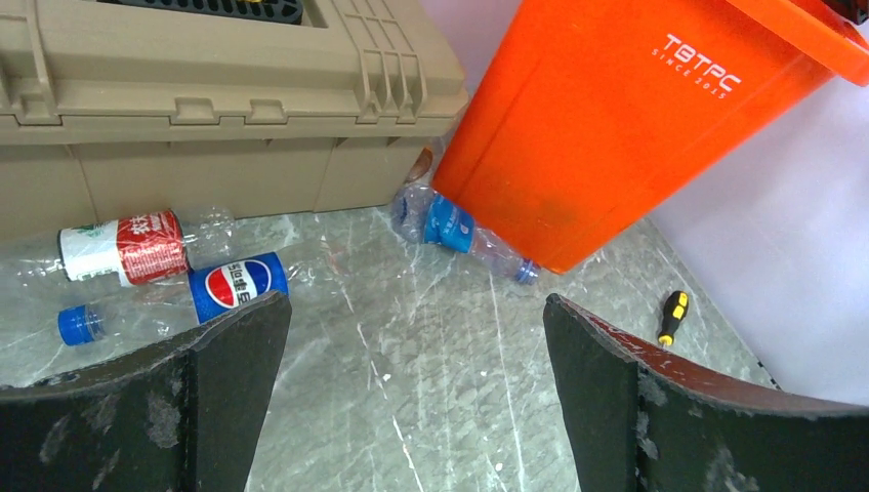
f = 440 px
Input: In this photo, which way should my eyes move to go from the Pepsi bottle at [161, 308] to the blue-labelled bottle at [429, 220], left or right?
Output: Right
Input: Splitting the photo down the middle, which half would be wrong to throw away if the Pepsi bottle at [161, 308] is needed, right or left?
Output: Left
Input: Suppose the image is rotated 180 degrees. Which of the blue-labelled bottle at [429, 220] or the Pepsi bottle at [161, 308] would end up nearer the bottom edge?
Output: The blue-labelled bottle
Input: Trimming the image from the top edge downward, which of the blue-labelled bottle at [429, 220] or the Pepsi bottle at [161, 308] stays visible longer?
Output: The Pepsi bottle
